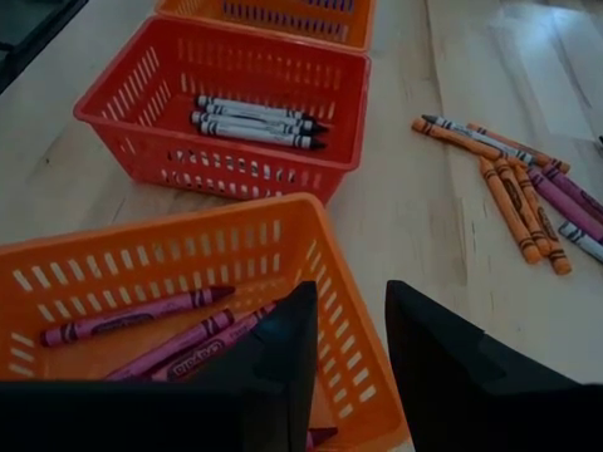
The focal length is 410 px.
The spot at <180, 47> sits 29.0 cm from the camera.
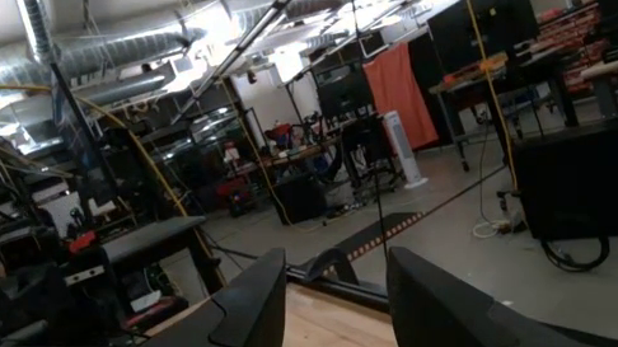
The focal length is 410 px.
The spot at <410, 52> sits 500.0 cm from the camera.
